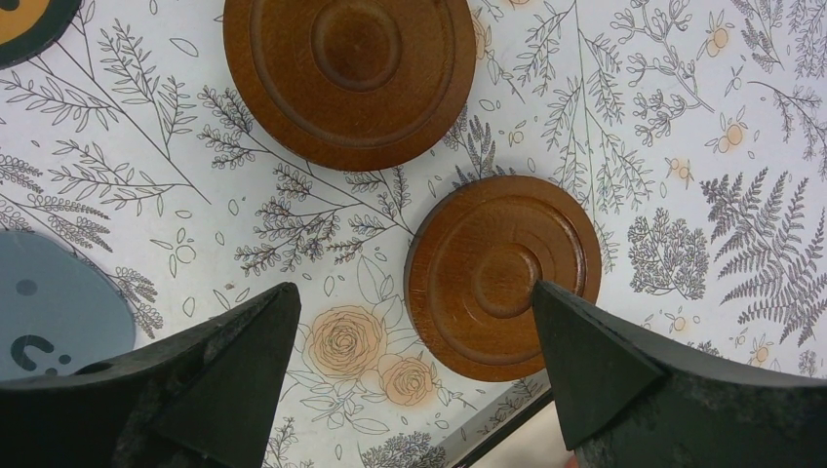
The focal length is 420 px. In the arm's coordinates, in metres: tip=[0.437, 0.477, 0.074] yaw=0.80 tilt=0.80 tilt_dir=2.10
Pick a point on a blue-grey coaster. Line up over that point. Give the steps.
Blue-grey coaster: pixel (67, 326)
Going straight down, the gripper lands at: (382, 261)
Gap right in the image ≈ -0.136 m
Gap up in the image ≈ -0.022 m
Image right, in the arm's axes = (cos(yaw), sin(yaw)) = (cos(0.80), sin(0.80)) = (0.697, 0.717)
Image up, in the arm's axes = (-sin(yaw), cos(yaw)) = (-0.717, 0.697)
Move = gap right × image right + gap up × image up = -0.136 × (0.697, 0.717) + (-0.022) × (-0.717, 0.697) = (-0.079, -0.113) m
Target = tip + move = (0.437, 0.477) + (-0.079, -0.113) = (0.358, 0.364) m
Length of the move = √((-0.079)² + (-0.113)²) = 0.138 m
Lined up to begin with (within 0.02 m)? 0.138 ≥ 0.02, so no
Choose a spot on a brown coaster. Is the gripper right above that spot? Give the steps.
Brown coaster: pixel (506, 236)
Going straight down, the gripper lands at: (382, 261)
Gap right in the image ≈ 0.063 m
Gap up in the image ≈ 0.011 m
Image right, in the arm's axes = (cos(yaw), sin(yaw)) = (cos(0.80), sin(0.80)) = (0.697, 0.717)
Image up, in the arm's axes = (-sin(yaw), cos(yaw)) = (-0.717, 0.697)
Move = gap right × image right + gap up × image up = 0.063 × (0.697, 0.717) + 0.011 × (-0.717, 0.697) = (0.036, 0.053) m
Target = tip + move = (0.437, 0.477) + (0.036, 0.053) = (0.473, 0.530) m
Length of the move = √(0.036² + 0.053²) = 0.064 m
Lined up (within 0.02 m)? 0.064 ≥ 0.02, so no
